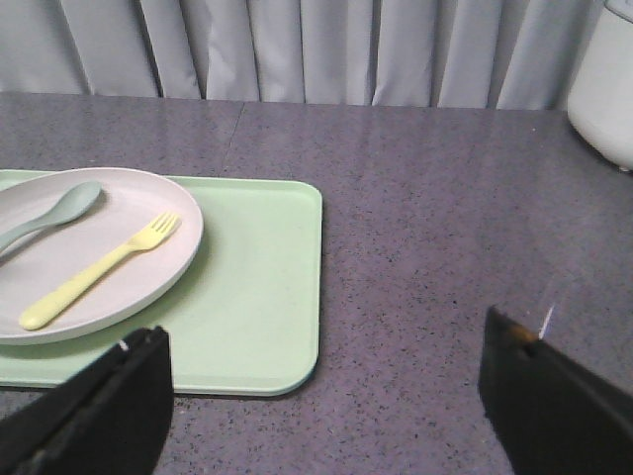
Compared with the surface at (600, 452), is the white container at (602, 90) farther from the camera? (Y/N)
Y
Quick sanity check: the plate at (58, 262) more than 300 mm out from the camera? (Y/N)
Y
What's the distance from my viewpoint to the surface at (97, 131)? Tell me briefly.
Measured from the camera, the surface at (97, 131) is 641 mm away.
